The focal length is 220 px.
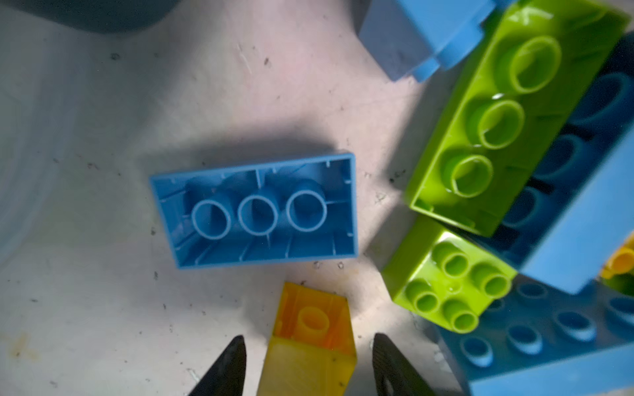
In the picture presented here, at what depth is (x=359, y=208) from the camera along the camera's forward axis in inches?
3.65

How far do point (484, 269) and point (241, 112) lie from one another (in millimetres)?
102

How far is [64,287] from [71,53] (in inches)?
4.07

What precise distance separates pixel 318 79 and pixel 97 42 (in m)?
0.08

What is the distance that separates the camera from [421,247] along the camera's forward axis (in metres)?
0.08

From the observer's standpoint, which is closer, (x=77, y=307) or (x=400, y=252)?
(x=400, y=252)

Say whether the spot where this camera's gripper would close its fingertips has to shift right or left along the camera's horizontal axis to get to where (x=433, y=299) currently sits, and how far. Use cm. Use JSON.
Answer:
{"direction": "right", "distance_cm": 4.6}

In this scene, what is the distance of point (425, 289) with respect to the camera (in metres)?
0.08

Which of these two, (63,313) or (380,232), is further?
(63,313)

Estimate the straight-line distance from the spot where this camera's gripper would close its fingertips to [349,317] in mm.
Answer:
21

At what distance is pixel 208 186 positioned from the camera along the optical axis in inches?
3.20

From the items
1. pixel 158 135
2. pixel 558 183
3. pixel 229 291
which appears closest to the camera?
pixel 558 183

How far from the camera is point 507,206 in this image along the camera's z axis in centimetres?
7.6

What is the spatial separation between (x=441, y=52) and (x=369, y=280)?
0.08 metres

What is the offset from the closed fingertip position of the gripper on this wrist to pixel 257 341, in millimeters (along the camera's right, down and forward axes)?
(-26, 12, 24)

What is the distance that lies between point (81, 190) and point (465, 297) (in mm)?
163

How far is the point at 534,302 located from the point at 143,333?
18.6 cm

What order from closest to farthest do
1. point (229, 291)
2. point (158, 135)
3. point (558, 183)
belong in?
point (558, 183)
point (158, 135)
point (229, 291)

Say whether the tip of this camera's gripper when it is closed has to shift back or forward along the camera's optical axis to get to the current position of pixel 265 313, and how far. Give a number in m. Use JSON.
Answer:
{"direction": "forward", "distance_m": 0.018}

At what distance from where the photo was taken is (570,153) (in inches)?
2.60

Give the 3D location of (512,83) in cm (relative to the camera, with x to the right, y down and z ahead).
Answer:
(6.1, -3.7, 6.7)

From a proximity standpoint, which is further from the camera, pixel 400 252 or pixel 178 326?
pixel 178 326

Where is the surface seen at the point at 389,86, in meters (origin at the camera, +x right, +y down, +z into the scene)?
(0.028, -0.042, 0.078)

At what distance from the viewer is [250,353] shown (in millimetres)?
121

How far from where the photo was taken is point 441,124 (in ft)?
0.24

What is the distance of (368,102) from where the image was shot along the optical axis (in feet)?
0.26

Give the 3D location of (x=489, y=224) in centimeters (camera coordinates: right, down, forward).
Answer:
(6.4, 0.3, 7.9)
